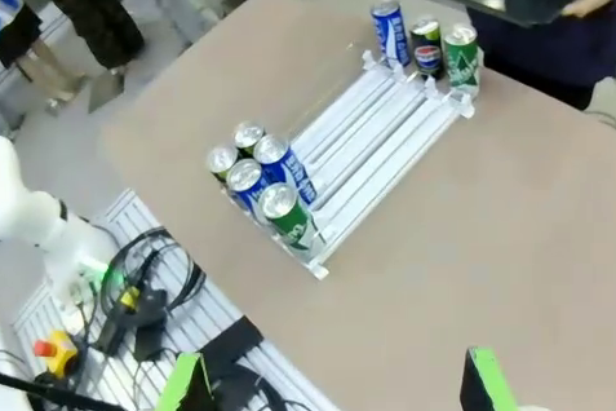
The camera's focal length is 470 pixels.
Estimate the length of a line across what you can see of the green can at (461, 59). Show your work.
Real span ≈ 5.4 cm
Edge pixels: (444, 59), (478, 59)
Span in pixels = 478 - 444 = 34 px
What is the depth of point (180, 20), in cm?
239.3
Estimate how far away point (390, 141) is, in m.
0.768
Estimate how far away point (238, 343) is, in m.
0.818
